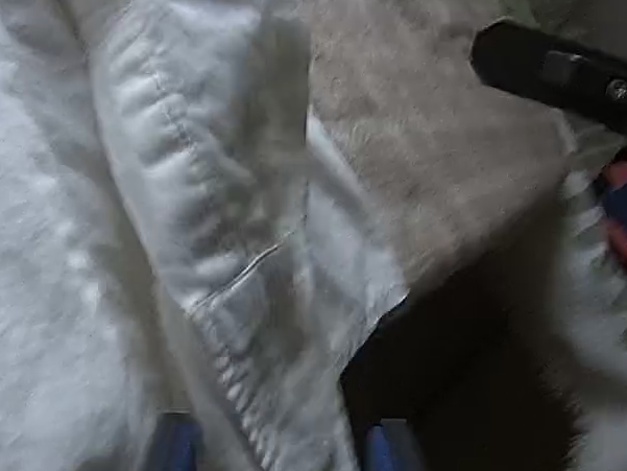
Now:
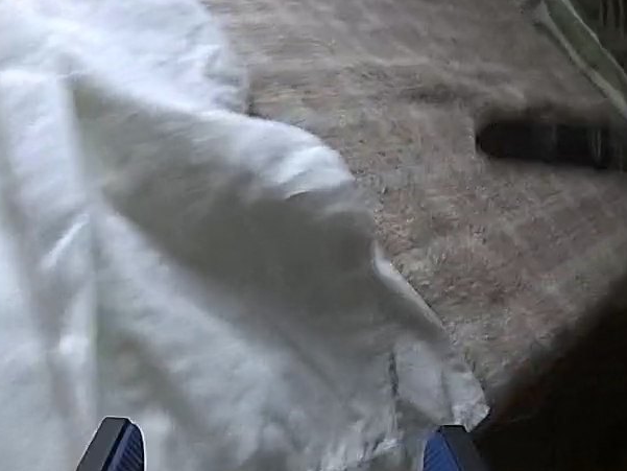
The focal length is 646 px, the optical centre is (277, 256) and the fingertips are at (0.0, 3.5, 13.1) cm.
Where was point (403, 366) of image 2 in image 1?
[318, 228]
